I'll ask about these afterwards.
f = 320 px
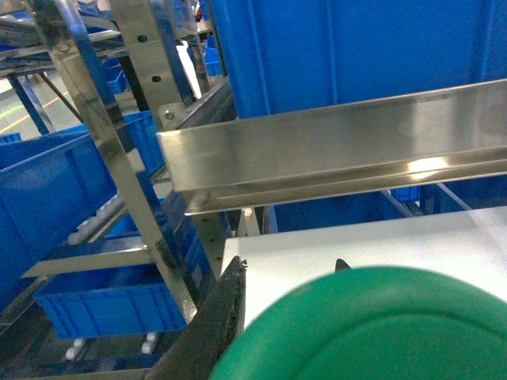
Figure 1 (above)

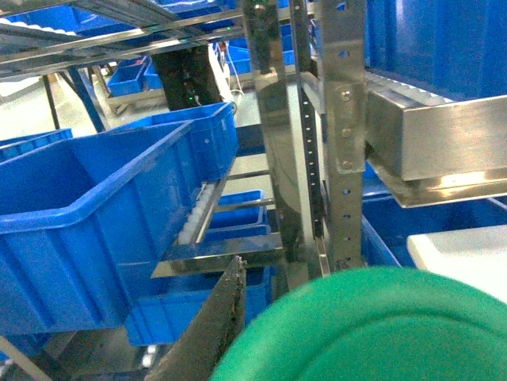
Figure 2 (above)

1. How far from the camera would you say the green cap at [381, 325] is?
5.7 cm
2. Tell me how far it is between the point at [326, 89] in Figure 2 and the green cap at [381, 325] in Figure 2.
38.6 cm
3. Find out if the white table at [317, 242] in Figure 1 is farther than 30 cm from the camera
yes
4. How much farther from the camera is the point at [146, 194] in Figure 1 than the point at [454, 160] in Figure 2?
20.6 cm
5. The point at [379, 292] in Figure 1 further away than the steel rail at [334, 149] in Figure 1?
no
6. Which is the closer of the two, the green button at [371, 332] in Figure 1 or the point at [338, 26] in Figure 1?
the green button at [371, 332] in Figure 1
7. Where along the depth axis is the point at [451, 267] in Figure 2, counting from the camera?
35.0 cm
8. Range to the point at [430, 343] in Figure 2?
5.5 cm
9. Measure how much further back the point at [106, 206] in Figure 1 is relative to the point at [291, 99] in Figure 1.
46.3 cm
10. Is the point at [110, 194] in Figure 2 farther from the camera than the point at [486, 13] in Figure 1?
yes
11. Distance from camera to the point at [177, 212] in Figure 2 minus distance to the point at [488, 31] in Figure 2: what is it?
33.4 cm
